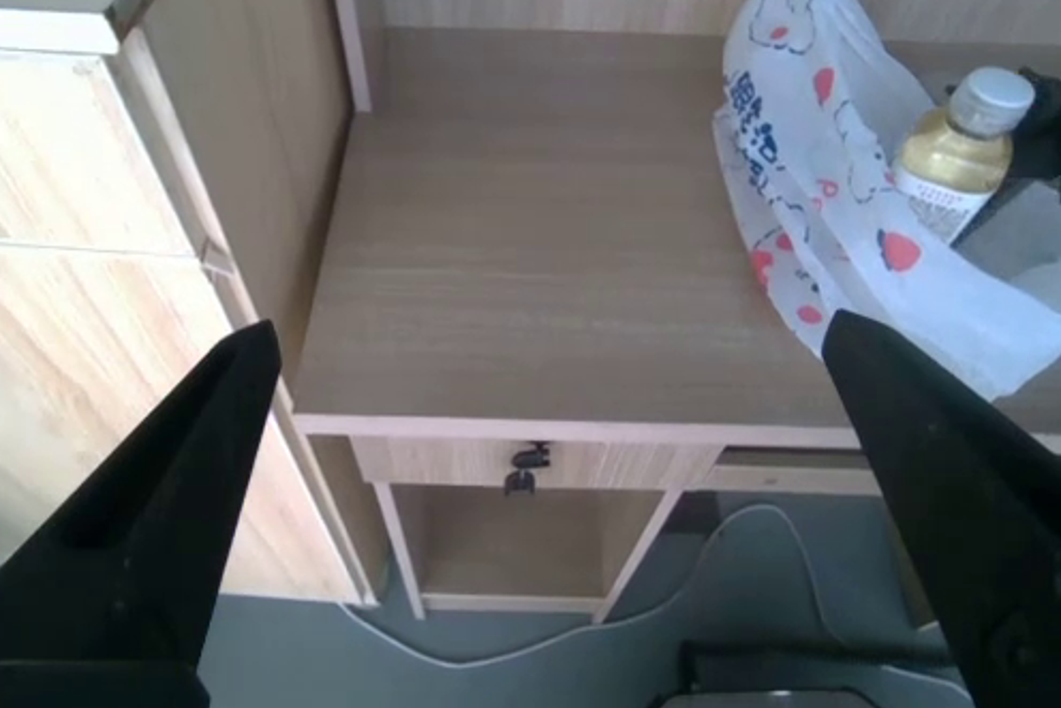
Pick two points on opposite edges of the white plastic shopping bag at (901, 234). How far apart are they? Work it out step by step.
Actual size ≈ 28.8 cm
Endpoints: (726, 64), (1040, 370)
Apparent size = √((1040 − 726)² + (370 − 64)²) = 438 px
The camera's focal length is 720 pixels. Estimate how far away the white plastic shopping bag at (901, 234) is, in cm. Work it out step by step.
Depth = focal length × actual size / apparent size = 720 × 28.8 / 438 = 47.3 cm
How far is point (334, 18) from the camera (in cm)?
54.3
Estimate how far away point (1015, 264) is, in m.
0.468
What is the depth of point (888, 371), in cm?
10.7
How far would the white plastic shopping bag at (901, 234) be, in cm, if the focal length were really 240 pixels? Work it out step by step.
Depth = focal length × actual size / apparent size = 240 × 28.8 / 438 = 15.8 cm
